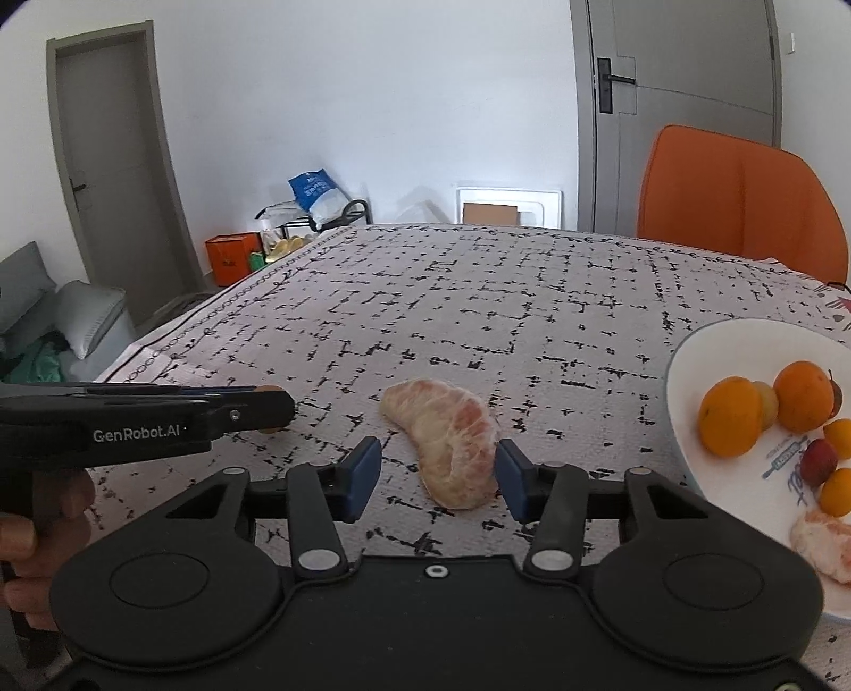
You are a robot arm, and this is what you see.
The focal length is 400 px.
Which way, left or right in the image, would the large orange at [731, 409] be shoved if the peeled segment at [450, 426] were pushed straight into it?
Right.
With the camera looking straight north, which compass direction, east or west, leads from the large orange at [731, 409] toward the peeled segment?
West.
